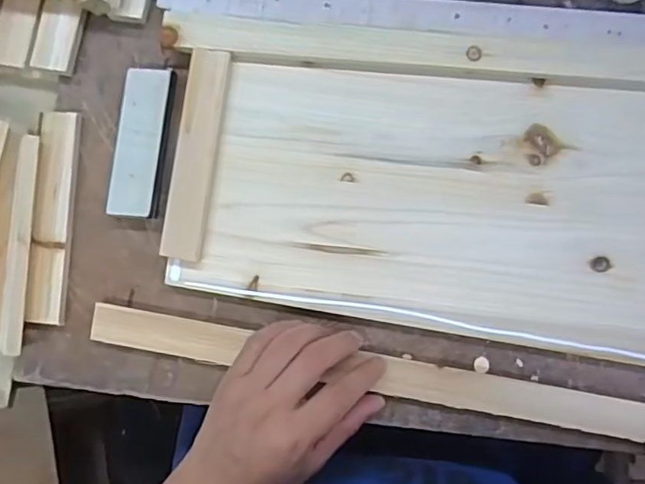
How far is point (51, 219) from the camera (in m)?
0.408
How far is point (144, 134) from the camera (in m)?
0.413
